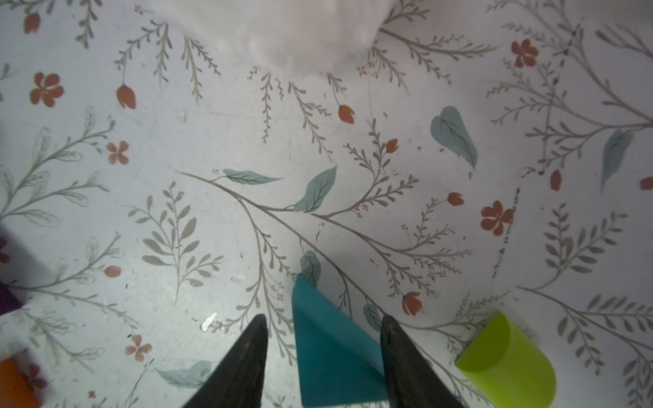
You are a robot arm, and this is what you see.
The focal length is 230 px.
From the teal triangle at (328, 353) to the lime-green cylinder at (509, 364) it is 3.3 inches.
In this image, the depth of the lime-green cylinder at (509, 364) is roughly 4.1 inches.
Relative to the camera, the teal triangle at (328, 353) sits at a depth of 3.6 inches.
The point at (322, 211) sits 4.6 inches from the camera.
